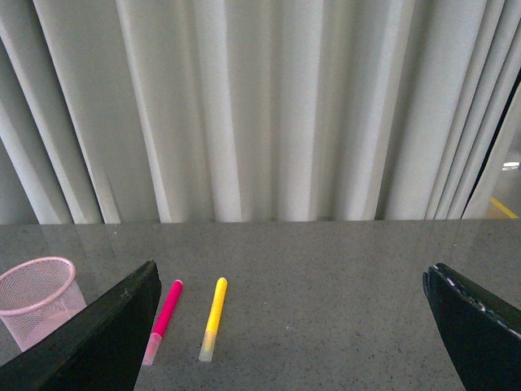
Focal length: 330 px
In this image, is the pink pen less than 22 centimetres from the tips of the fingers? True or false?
false

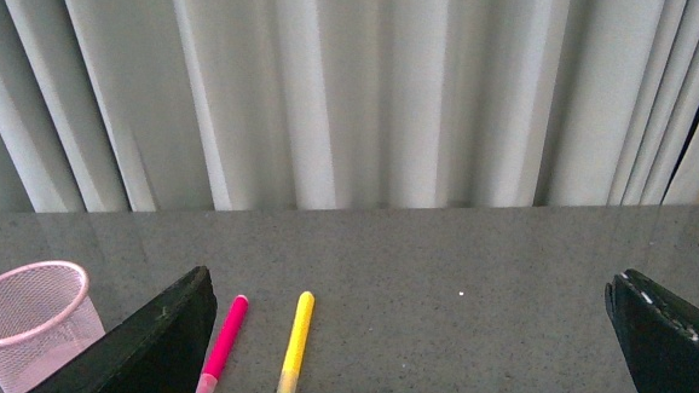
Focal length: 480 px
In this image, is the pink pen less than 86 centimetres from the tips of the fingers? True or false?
true

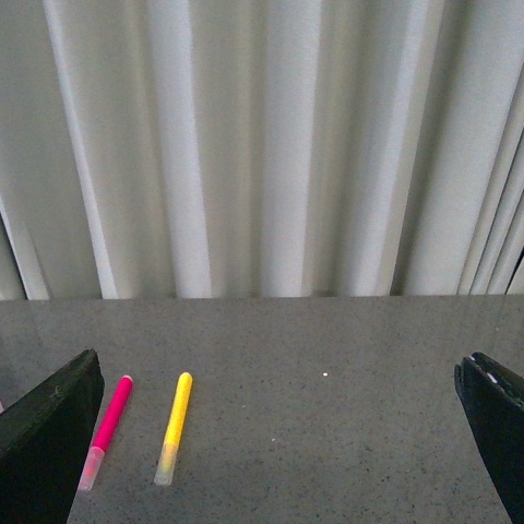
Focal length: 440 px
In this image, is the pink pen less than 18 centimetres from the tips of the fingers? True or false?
false

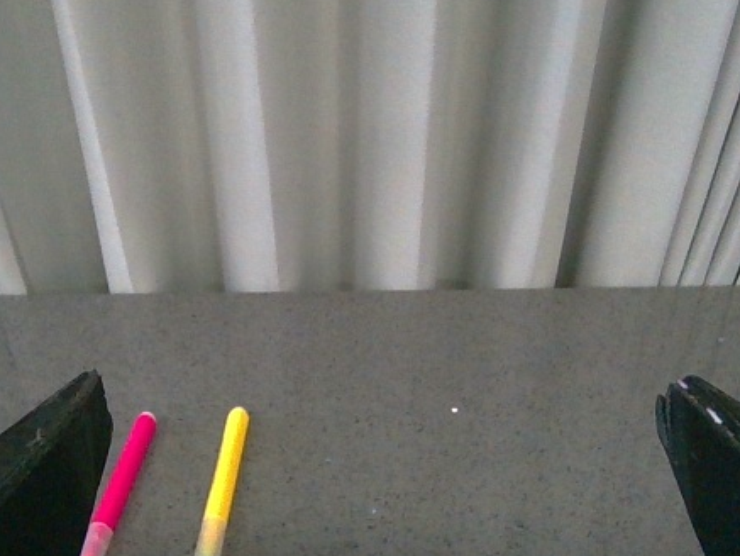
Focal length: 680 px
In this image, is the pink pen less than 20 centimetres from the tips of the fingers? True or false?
false

